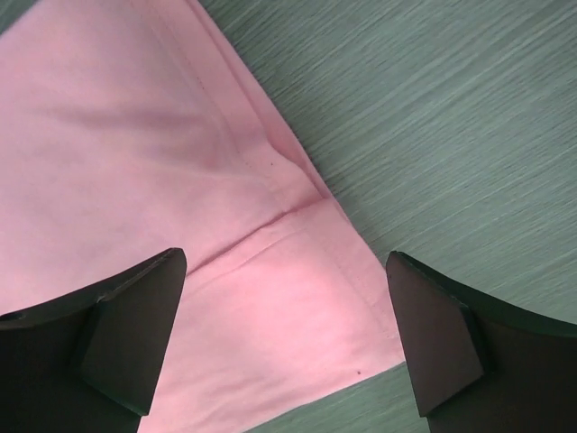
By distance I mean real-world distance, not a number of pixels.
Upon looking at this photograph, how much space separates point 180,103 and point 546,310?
27.9 centimetres

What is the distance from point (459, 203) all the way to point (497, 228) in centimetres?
3.3

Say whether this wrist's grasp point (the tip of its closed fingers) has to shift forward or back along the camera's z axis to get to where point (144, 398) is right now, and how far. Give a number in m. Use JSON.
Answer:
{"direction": "back", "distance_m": 0.038}

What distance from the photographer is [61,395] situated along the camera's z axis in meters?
0.07

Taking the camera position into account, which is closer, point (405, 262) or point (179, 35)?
point (405, 262)

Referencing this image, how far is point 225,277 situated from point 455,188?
15.1cm

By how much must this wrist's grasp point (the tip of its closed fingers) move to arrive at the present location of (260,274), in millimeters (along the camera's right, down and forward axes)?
(-16, 20, 78)

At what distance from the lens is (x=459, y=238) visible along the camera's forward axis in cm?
22.0

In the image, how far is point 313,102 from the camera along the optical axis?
18.2cm

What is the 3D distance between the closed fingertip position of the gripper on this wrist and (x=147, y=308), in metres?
0.06

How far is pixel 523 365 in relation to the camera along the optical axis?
0.06 metres

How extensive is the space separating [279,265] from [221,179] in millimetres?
66

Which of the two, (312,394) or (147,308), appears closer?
(147,308)

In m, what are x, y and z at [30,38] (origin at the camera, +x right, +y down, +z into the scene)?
(-0.123, -0.084, 0.166)

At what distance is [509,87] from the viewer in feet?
0.59

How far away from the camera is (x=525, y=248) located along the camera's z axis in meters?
0.23

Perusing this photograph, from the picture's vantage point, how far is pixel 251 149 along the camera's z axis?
0.19 m

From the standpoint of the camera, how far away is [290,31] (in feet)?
0.55

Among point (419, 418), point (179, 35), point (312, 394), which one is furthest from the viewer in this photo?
point (419, 418)

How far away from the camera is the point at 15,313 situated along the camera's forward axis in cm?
7.9

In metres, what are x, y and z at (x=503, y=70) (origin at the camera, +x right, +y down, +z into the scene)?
(0.109, -0.074, 0.178)

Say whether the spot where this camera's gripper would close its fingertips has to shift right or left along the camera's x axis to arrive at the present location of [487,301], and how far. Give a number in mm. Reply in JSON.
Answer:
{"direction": "right", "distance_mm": 54}

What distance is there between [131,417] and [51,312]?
0.149ft

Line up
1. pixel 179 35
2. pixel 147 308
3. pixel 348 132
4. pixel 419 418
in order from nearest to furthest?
1. pixel 147 308
2. pixel 179 35
3. pixel 348 132
4. pixel 419 418

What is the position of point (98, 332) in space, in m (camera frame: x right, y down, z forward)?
(-0.046, 0.028, 0.084)

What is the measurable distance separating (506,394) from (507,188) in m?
0.17

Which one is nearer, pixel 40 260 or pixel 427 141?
pixel 427 141
